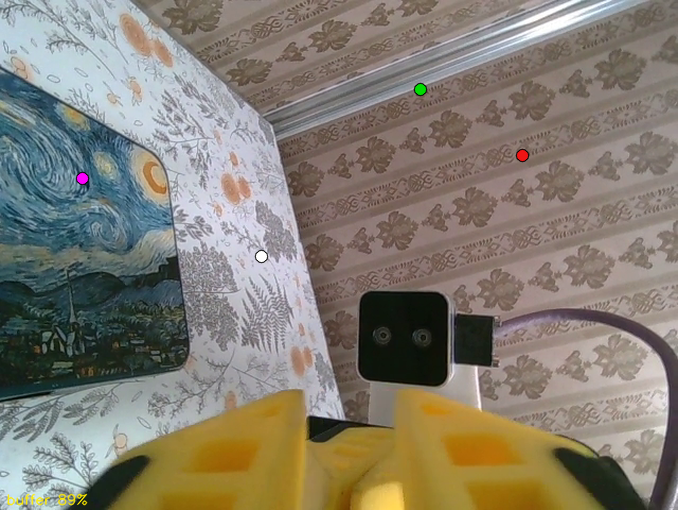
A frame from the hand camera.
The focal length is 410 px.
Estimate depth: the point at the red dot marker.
roughly 673 millimetres
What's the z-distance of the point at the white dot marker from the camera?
roughly 536 millimetres
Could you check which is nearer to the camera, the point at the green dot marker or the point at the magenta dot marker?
the point at the magenta dot marker
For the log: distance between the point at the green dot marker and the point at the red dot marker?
roughly 211 millimetres
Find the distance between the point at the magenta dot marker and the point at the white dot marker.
roughly 350 millimetres
